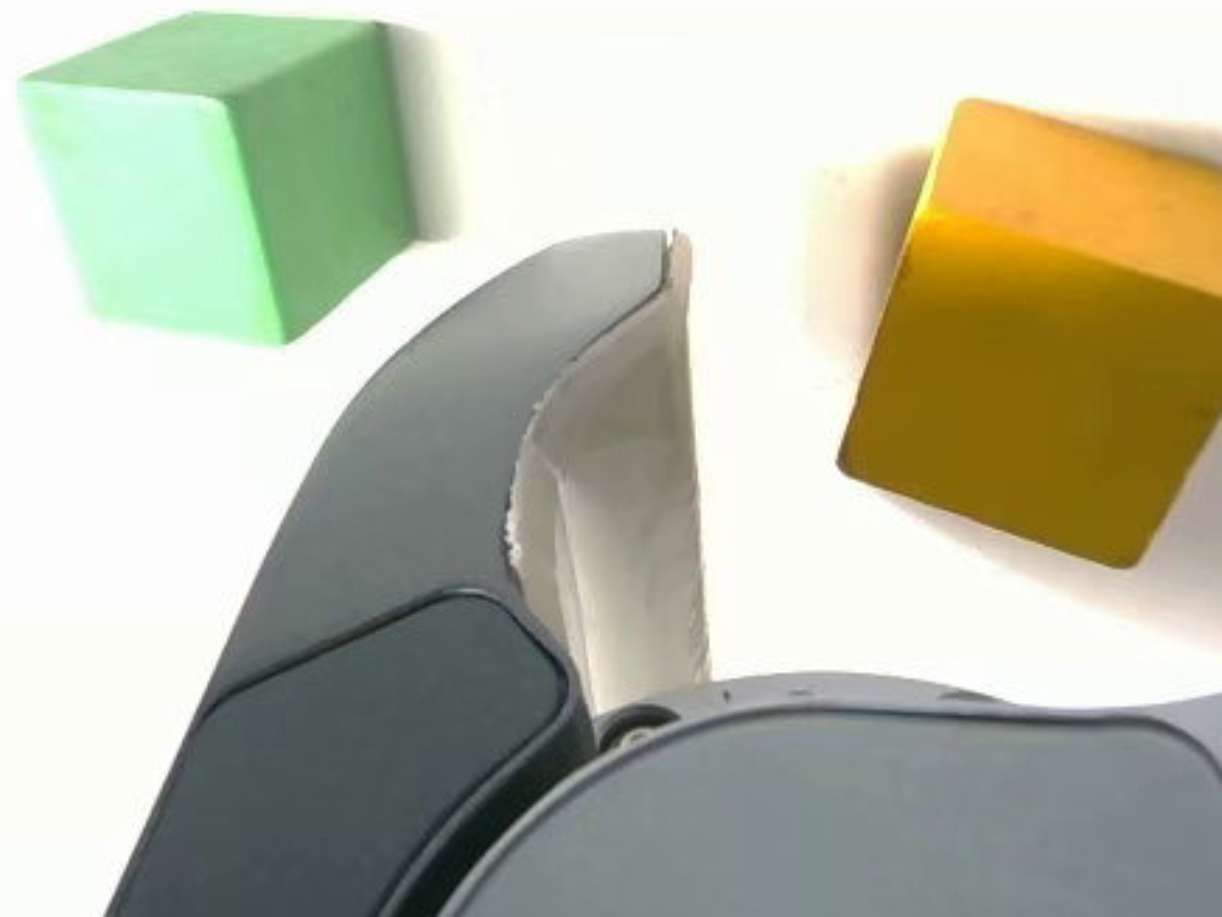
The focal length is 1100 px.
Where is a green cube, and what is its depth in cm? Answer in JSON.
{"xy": [220, 150], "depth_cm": 15.1}
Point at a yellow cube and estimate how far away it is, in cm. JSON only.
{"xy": [1072, 329], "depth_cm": 12.1}
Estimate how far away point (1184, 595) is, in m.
0.184
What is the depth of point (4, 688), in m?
0.338
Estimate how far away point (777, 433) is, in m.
0.195
